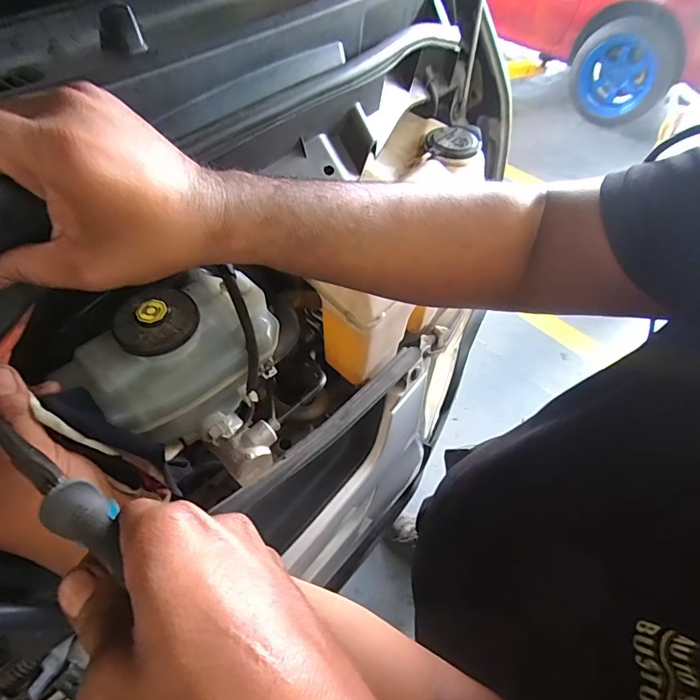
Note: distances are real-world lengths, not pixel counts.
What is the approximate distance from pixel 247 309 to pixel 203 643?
215 millimetres

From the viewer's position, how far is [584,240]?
315 millimetres

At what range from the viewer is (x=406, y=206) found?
0.29m

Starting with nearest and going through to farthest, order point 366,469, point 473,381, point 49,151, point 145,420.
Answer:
point 49,151, point 145,420, point 366,469, point 473,381

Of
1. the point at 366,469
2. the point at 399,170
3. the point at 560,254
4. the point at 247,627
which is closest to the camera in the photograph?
the point at 247,627

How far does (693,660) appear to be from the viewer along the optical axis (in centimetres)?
16.3

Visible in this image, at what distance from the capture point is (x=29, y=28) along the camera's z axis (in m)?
0.28

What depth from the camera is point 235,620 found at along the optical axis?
13.8 centimetres

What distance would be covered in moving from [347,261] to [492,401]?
1591 millimetres

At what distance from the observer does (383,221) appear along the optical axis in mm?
278

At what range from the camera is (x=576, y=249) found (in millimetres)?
317

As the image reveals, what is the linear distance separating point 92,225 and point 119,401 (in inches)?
4.83

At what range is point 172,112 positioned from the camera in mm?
278

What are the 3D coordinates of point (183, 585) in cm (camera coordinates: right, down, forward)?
(-5.4, 7.6, 14.3)

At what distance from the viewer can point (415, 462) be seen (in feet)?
2.34

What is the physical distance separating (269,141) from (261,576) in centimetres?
31.2

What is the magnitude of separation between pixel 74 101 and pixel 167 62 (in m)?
0.11

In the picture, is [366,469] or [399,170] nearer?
[399,170]

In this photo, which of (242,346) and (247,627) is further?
(242,346)

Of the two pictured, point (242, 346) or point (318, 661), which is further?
point (242, 346)

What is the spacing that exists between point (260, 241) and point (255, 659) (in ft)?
0.65

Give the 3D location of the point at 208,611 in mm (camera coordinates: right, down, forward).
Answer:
(-45, 82, 138)

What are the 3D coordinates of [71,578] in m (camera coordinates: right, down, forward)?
(-0.116, 0.095, 0.183)
